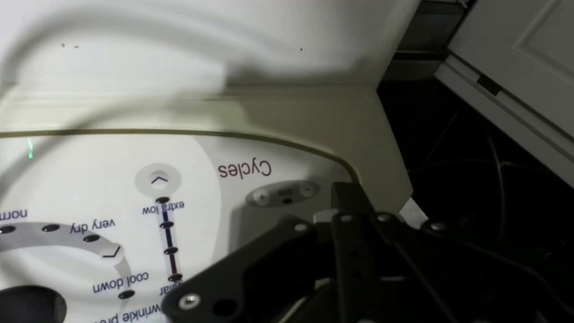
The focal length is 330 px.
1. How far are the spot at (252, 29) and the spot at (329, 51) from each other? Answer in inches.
2.2
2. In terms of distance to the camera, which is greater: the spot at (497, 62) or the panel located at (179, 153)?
spot at (497, 62)
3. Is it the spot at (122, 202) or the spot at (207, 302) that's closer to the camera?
spot at (207, 302)
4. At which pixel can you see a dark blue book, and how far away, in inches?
Can't see any dark blue book.
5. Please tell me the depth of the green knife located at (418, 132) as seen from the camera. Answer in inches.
No green knife in this image.
